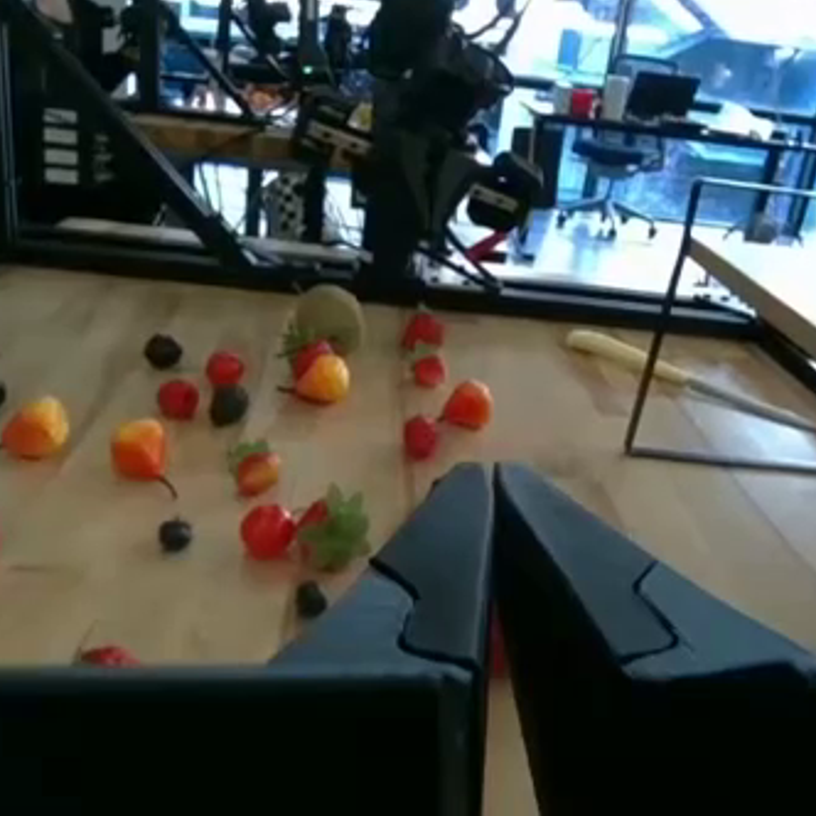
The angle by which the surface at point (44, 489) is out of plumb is 90 degrees.
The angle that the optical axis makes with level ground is 26 degrees.
